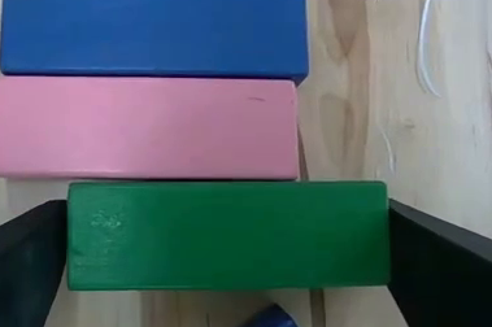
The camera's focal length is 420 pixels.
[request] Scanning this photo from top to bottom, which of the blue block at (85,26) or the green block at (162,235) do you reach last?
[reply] the green block
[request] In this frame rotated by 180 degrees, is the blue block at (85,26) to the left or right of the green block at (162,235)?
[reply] right
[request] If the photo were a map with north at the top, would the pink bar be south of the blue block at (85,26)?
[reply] yes
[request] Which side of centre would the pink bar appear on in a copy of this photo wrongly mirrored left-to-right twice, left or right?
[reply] left
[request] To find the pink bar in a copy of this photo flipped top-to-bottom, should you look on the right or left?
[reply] left
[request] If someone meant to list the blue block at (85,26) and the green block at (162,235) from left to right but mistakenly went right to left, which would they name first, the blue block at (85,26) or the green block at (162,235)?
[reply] the green block
